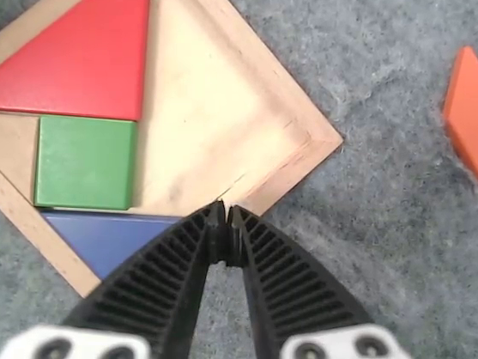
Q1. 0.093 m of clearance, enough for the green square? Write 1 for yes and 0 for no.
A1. 1

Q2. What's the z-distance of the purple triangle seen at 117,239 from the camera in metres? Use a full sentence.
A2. Relative to the camera, the purple triangle seen at 117,239 sits at a depth of 0.159 m.

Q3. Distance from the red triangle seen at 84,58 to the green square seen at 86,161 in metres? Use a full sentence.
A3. Between the green square and the red triangle seen at 84,58, the distance is 0.041 m.

